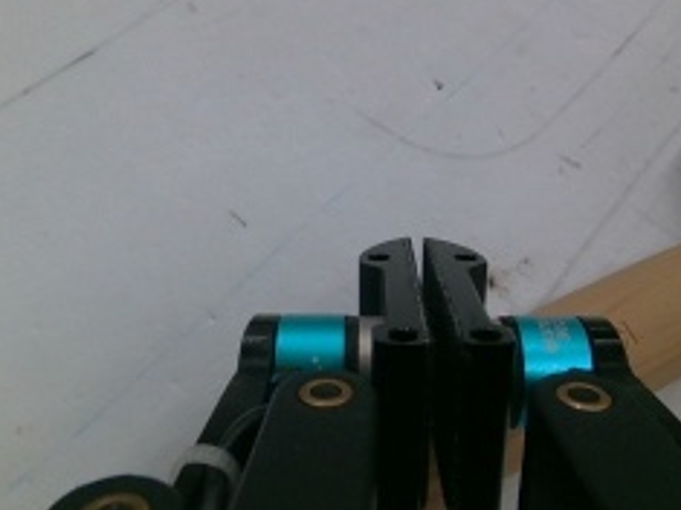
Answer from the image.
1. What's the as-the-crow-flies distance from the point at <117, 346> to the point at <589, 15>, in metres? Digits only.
0.161
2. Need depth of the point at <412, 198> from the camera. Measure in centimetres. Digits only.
14.7
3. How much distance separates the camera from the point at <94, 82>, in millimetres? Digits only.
159
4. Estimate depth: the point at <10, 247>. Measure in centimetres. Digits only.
13.3
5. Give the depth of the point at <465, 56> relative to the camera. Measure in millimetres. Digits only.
173
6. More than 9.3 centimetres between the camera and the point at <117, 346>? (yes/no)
Yes.
